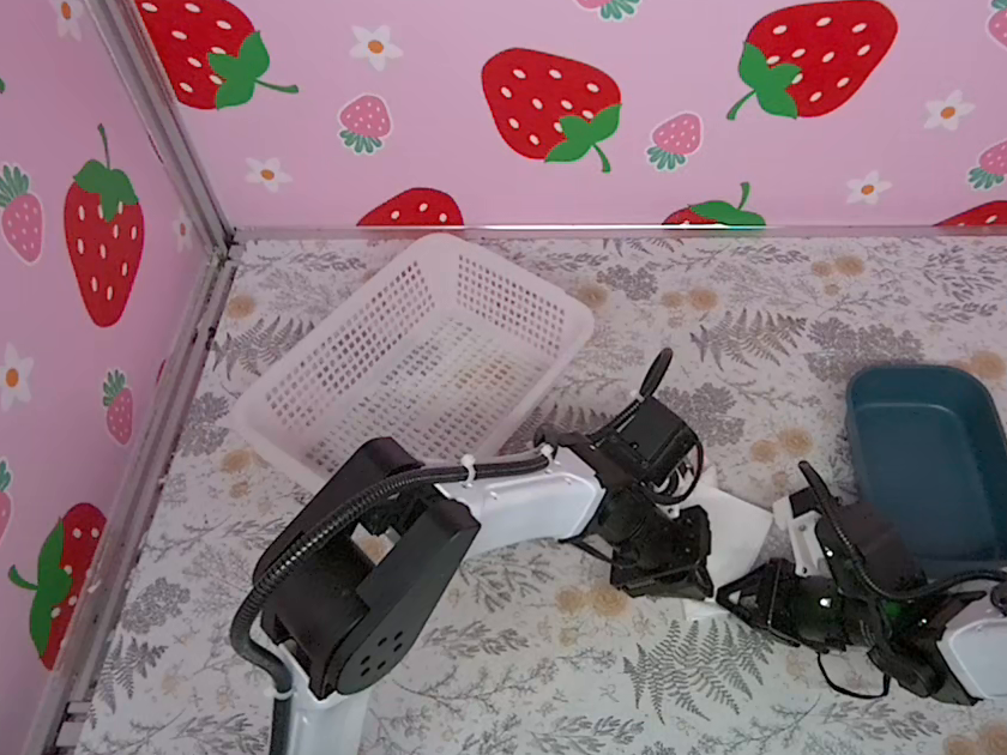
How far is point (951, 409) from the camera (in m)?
1.031
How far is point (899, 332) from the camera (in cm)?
113.8
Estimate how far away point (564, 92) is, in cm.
111.4
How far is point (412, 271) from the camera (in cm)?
108.9
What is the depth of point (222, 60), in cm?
106.9
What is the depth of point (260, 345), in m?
1.120
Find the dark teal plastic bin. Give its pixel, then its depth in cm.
(932, 448), 101.0 cm
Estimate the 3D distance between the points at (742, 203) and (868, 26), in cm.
29.6
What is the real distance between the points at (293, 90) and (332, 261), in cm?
23.7
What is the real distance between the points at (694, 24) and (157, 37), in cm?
63.6
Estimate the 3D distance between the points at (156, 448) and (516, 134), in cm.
59.7
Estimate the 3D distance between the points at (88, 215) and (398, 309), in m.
0.354
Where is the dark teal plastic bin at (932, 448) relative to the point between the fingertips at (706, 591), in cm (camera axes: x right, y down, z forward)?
27.6, -12.8, 11.6
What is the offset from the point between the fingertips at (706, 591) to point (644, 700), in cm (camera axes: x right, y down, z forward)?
-6.7, 9.0, -5.0
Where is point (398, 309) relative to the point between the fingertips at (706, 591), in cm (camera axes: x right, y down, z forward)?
-35.6, -28.9, 18.6
